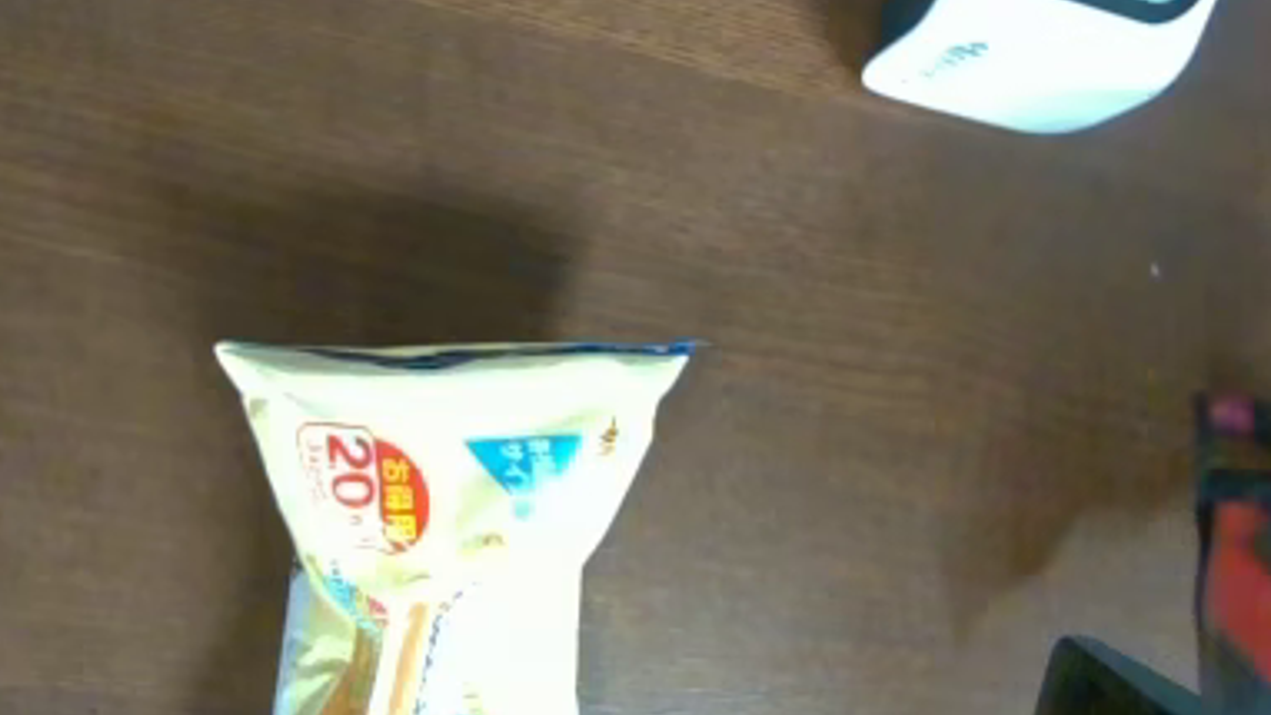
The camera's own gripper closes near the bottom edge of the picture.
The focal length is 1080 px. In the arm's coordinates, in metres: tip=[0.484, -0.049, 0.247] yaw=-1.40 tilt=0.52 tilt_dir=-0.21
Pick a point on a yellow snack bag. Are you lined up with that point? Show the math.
Yellow snack bag: pixel (454, 453)
Where the gripper would land: (358, 473)
Gap right in the picture: about 0.025 m
Gap up in the picture: about 0.005 m
Picture right, in the arm's axes = (cos(yaw), sin(yaw)) = (cos(-1.40), sin(-1.40)) = (0.170, -0.985)
Picture up, in the arm's axes = (-sin(yaw), cos(yaw)) = (0.985, 0.170)
Move = gap right * picture right + gap up * picture up = 0.025 * (0.170, -0.985) + 0.005 * (0.985, 0.170) = (0.009, -0.024) m
Target = tip + move = (0.484, -0.049) + (0.009, -0.024) = (0.493, -0.073) m
Distance to move = sqrt(0.009^2 + (-0.024)^2) = 0.026 m
Lined up (within 0.02 m)? 0.026 >= 0.02, so no
